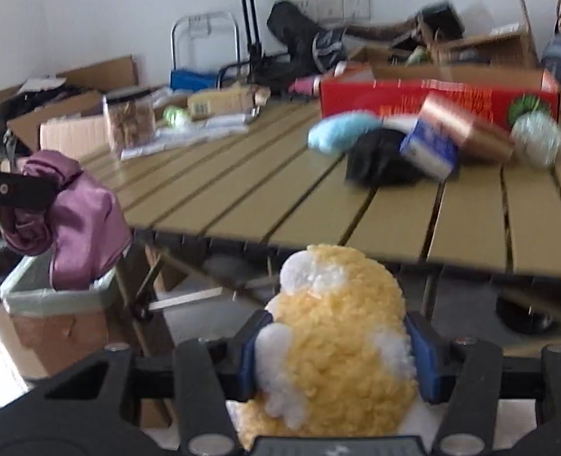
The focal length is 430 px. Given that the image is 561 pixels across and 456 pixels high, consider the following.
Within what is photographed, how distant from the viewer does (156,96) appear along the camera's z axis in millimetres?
1320

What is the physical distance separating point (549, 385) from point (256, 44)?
1.233 meters

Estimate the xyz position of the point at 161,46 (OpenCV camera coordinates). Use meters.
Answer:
(-0.499, -0.723, 1.573)

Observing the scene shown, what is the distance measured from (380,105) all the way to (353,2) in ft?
2.849

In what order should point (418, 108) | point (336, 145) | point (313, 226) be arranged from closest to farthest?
point (313, 226) < point (336, 145) < point (418, 108)

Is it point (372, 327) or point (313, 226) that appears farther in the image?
point (313, 226)

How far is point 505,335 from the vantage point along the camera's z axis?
0.840 meters

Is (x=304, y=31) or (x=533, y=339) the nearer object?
(x=533, y=339)

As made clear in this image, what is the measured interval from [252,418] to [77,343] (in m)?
0.640

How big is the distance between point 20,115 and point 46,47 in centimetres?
56.3

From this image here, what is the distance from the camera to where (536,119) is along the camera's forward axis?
40.0 cm

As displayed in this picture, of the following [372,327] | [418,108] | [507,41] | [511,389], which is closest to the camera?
[511,389]

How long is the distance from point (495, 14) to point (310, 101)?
706 mm

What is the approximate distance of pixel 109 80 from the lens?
170.8cm

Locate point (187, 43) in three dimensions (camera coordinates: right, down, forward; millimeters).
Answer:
(-378, -707, 1525)

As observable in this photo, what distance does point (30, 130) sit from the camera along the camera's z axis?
135.6 cm

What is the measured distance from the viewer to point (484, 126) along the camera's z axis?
38.7 centimetres

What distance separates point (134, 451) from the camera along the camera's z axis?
2.16 inches

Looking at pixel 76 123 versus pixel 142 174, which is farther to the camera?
pixel 76 123

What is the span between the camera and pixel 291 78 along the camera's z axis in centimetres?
104.3

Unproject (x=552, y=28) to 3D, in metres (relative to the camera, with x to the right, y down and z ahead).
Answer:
(0.786, -0.600, 0.977)

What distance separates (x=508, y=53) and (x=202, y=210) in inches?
29.30

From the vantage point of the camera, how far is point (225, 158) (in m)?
0.550
